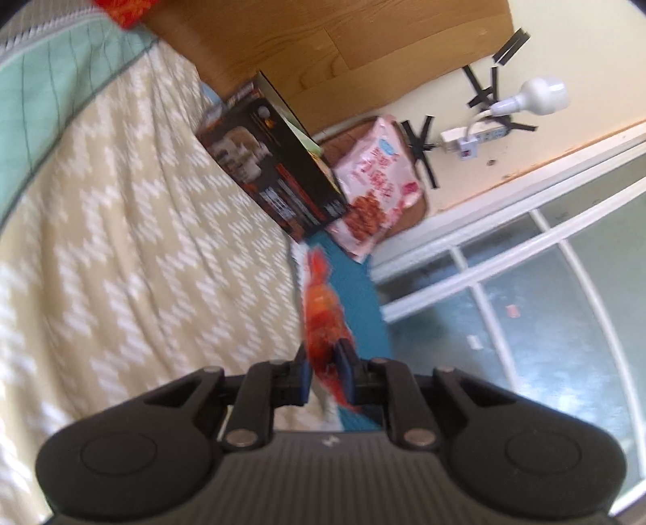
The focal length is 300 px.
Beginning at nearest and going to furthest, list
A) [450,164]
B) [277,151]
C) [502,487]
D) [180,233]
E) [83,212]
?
[502,487], [83,212], [180,233], [277,151], [450,164]

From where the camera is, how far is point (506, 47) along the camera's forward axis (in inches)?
15.02

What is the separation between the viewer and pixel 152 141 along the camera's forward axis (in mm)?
184

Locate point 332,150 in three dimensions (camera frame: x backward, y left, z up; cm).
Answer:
(-53.4, -0.5, 24.0)

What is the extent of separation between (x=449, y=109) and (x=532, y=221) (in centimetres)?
42.4

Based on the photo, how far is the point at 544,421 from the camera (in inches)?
2.07

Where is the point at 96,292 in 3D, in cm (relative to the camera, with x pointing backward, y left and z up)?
(-11.3, 11.3, -0.7)

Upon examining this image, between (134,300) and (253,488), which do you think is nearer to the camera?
(253,488)

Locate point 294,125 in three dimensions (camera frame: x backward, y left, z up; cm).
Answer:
(-37.4, 4.9, 20.8)

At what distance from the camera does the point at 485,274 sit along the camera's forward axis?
2.210 feet

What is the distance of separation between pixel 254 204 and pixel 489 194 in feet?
2.288

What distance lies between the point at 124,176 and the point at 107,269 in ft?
0.228

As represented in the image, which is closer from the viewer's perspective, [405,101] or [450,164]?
[405,101]

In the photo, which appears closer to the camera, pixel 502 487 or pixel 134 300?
pixel 502 487

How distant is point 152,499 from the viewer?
3.6 centimetres

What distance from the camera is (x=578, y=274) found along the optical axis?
55.2 cm

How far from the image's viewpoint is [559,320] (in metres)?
0.544

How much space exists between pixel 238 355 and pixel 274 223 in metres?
0.200

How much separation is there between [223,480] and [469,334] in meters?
0.706

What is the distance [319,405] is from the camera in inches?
10.50

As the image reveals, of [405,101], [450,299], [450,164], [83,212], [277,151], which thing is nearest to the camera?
[83,212]

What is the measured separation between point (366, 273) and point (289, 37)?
1.647ft

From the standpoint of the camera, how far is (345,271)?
527 millimetres
